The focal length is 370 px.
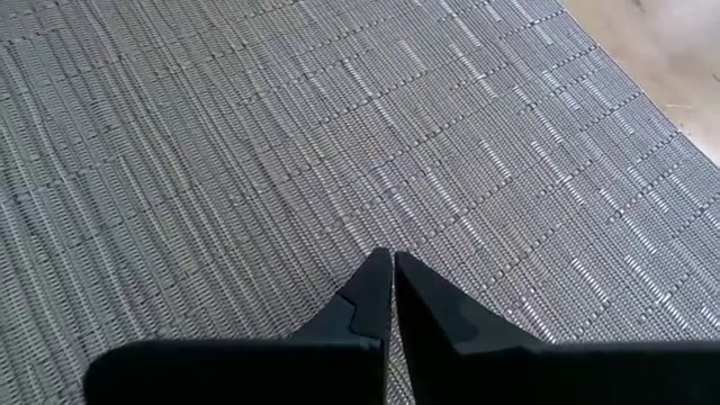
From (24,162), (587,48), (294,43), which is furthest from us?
(587,48)

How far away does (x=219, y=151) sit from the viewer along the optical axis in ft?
0.413

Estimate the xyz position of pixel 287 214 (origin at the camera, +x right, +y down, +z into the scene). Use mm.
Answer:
(-24, 3, 121)

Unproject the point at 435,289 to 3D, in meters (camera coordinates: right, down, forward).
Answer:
(0.016, 0.018, 0.078)

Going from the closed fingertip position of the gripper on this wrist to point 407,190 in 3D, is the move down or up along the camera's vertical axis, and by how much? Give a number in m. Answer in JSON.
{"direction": "up", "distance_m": 0.023}

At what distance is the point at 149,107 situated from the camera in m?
0.127

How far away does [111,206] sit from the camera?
11.4 cm

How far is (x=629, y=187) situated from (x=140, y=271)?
18.6 cm

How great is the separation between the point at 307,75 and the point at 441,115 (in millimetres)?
55

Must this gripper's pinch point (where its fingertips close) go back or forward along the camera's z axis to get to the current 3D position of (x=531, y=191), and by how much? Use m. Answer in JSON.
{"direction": "forward", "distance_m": 0.031}

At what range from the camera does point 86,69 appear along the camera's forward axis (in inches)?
5.04

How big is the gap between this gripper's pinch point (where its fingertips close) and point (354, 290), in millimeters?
35

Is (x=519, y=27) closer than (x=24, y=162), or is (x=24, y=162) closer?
(x=24, y=162)

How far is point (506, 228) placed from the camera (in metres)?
0.132

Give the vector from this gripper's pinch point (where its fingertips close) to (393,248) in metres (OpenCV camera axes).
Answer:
(0.000, -0.004, 0.012)

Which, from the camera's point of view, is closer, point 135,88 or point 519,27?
point 135,88

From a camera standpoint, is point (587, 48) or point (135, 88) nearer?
point (135, 88)

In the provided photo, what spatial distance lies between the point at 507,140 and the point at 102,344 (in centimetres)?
15.4

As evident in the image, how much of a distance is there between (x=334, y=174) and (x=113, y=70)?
0.290ft

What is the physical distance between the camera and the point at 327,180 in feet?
0.415

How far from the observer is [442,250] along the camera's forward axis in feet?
0.409

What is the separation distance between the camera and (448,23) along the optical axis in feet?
0.543

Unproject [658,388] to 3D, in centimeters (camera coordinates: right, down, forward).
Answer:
(2.9, 1.8, 3.5)

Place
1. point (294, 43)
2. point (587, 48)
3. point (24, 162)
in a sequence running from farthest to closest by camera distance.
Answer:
1. point (587, 48)
2. point (294, 43)
3. point (24, 162)

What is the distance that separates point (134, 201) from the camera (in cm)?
11.5

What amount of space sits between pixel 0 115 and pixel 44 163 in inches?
0.86

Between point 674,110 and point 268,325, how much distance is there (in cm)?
20.8
